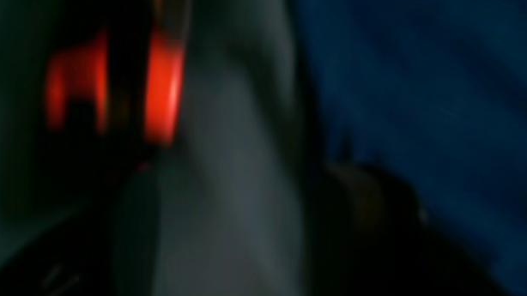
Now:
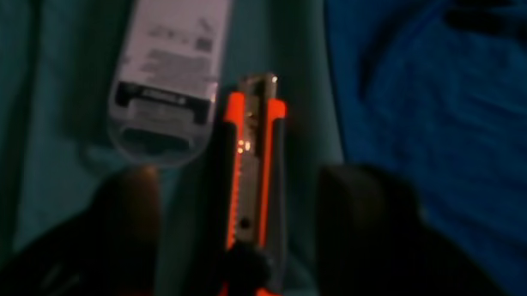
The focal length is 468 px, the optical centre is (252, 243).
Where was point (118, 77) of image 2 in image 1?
out of view
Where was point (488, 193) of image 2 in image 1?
out of view
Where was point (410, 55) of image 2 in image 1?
out of view
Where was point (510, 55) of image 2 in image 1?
out of view
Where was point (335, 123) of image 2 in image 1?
out of view
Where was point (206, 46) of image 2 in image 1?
out of view
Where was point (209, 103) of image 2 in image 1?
out of view
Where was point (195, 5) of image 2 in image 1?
out of view
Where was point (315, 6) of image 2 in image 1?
out of view
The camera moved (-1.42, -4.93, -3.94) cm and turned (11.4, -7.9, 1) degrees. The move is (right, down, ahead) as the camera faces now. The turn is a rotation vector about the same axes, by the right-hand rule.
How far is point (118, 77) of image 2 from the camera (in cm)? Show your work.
Same point in image 1: out of view, so can't triangulate
Depth by eye ≈ 22.2 cm
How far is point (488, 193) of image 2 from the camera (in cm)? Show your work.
Same point in image 1: out of view, so can't triangulate
Depth by eye ≈ 25.3 cm
